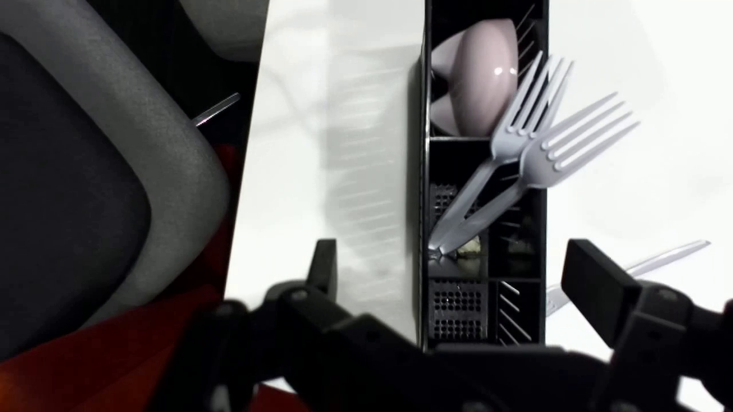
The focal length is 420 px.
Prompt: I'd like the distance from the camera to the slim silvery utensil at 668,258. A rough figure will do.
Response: 317 millimetres

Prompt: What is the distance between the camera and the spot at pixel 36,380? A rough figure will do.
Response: 465 millimetres

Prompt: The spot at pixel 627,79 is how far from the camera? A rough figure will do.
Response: 320 millimetres

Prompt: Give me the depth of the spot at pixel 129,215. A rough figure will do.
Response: 542 millimetres

